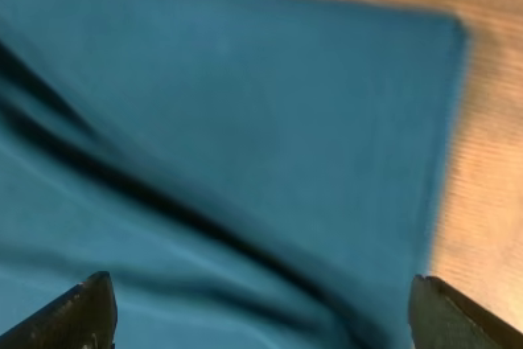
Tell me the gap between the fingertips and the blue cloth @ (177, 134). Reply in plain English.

The gap from the gripper tips to the blue cloth is around 12.6 cm.

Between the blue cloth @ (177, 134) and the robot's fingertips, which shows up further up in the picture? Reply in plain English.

In the picture, the blue cloth @ (177, 134) appears further up.

